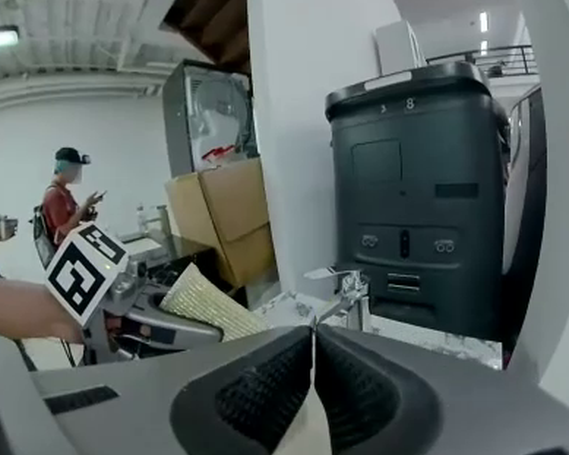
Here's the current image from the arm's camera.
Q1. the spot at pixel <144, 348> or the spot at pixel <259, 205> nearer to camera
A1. the spot at pixel <144, 348>

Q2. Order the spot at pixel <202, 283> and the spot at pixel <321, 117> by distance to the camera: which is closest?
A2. the spot at pixel <202, 283>

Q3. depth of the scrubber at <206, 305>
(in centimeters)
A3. approx. 24.6 centimeters

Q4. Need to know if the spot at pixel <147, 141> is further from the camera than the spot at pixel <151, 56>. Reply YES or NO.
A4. YES

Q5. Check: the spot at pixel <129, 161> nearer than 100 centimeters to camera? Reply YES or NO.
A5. NO

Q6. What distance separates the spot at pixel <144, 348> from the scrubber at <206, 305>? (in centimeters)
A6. approx. 8.6 centimeters

